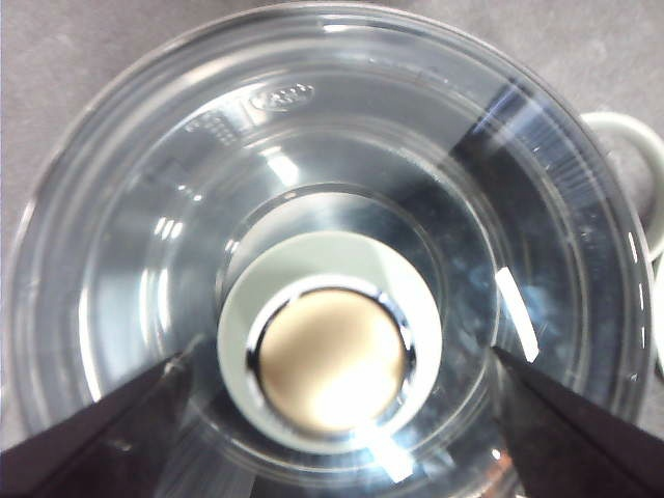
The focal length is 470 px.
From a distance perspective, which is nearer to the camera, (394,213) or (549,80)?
(394,213)

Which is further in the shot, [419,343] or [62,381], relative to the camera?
[62,381]

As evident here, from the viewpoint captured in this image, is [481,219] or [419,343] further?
[481,219]

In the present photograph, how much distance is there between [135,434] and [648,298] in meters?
0.182

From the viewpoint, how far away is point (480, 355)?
10.19 inches

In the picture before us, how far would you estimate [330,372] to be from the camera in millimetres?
124

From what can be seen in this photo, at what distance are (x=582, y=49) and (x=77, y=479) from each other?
36.3 centimetres

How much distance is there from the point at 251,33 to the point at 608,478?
0.564ft

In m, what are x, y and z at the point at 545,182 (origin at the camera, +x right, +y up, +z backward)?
(0.082, 0.027, -0.195)

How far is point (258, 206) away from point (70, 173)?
11.1 cm

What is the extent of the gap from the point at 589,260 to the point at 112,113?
0.193m

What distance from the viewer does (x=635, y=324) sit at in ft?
0.605

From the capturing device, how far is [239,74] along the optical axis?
183 millimetres

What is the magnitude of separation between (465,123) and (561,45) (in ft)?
0.569

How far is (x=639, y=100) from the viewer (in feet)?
1.059

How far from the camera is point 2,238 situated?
314 mm

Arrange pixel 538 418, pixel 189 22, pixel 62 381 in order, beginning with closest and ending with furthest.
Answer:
1. pixel 538 418
2. pixel 62 381
3. pixel 189 22

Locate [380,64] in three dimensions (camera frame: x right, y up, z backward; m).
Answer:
(0.014, 0.074, -0.189)

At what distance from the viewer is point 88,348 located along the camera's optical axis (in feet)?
0.646

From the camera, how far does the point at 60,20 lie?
31.3 centimetres

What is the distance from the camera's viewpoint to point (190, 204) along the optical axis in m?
0.234

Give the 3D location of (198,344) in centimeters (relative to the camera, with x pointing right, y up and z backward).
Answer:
(-8.2, -5.4, -26.3)

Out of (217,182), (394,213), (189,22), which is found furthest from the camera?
(189,22)
